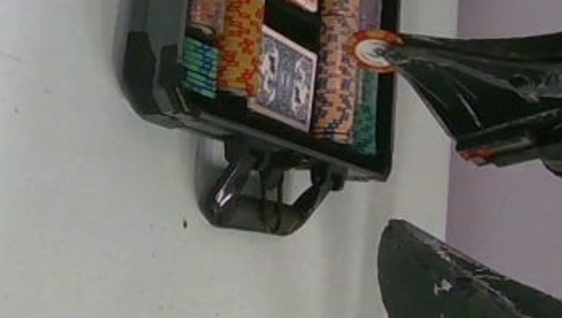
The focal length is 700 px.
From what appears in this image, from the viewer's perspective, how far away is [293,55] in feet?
1.80

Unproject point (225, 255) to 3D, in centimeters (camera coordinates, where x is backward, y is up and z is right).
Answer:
(-51.5, -7.1, -4.3)

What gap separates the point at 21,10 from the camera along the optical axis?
35.1 cm

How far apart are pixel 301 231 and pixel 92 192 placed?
256 millimetres

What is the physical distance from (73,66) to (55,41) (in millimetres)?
19

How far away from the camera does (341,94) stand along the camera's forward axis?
1.938 feet

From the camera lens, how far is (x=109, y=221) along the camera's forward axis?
40.9cm

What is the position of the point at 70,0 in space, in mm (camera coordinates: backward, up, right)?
(-381, 90, -120)

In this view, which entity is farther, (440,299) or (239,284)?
(239,284)

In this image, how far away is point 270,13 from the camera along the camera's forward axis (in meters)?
0.53

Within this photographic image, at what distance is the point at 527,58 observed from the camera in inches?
16.95

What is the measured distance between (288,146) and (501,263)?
1.791 ft

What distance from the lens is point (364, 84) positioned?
0.62 meters

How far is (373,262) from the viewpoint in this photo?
2.465ft

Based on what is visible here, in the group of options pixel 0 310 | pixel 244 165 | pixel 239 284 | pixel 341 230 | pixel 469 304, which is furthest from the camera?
pixel 341 230

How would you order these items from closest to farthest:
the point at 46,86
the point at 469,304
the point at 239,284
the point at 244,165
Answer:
the point at 469,304, the point at 46,86, the point at 244,165, the point at 239,284

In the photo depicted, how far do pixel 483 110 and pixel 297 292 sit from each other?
243 mm

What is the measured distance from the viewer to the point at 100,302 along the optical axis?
0.40m

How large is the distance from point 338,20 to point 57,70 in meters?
0.28

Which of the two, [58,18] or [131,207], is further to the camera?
[131,207]

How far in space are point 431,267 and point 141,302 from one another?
0.34 meters

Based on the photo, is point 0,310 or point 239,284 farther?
point 239,284

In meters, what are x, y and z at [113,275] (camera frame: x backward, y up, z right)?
(-0.413, -0.070, -0.102)
